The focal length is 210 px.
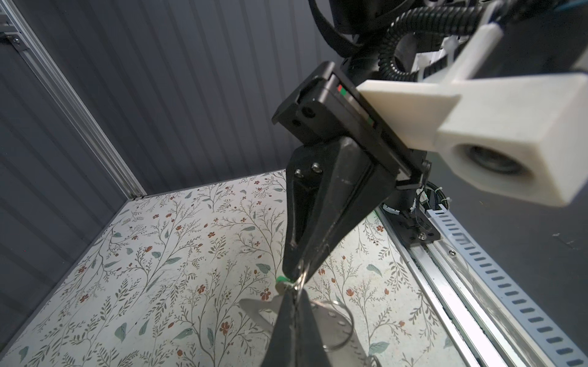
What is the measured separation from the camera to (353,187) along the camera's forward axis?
4.67 inches

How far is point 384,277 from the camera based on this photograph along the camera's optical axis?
0.347 meters

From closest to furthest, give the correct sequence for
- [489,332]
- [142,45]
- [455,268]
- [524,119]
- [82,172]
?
[524,119] < [489,332] < [455,268] < [142,45] < [82,172]

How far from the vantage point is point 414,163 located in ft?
0.441

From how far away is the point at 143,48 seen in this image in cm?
51.6

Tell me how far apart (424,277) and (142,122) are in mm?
787

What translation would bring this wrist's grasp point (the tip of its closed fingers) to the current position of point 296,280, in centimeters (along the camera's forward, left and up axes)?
(1.9, -0.2, 0.1)

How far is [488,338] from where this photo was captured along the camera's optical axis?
26.8 centimetres

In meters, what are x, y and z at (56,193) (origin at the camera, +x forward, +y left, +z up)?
(0.502, 0.581, -0.021)

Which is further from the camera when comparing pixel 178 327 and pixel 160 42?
pixel 160 42

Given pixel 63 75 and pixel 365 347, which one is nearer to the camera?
pixel 365 347

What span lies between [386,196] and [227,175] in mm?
674

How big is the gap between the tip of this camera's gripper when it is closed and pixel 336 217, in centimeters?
4.7

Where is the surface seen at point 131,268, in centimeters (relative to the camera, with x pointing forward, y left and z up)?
(44.9, 35.5, -17.2)

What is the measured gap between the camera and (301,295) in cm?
8.7

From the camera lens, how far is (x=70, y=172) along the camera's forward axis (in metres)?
0.541

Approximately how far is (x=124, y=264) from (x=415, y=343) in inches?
22.59

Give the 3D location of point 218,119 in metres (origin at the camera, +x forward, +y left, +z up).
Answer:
(0.626, 0.229, 0.183)

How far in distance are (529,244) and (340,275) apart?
1.052ft

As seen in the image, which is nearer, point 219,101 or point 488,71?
point 488,71

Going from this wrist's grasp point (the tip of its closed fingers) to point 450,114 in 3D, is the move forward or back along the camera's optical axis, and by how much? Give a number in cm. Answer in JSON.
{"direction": "back", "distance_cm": 1.9}

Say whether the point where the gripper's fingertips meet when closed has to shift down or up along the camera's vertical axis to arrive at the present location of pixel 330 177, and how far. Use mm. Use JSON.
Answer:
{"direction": "up", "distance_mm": 54}

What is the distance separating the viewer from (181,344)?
318 millimetres

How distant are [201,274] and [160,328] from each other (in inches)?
3.71

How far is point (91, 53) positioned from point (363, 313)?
0.805 meters

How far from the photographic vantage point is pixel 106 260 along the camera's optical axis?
480 millimetres

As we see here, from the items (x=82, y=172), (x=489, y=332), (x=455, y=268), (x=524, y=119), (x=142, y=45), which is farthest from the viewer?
(x=82, y=172)
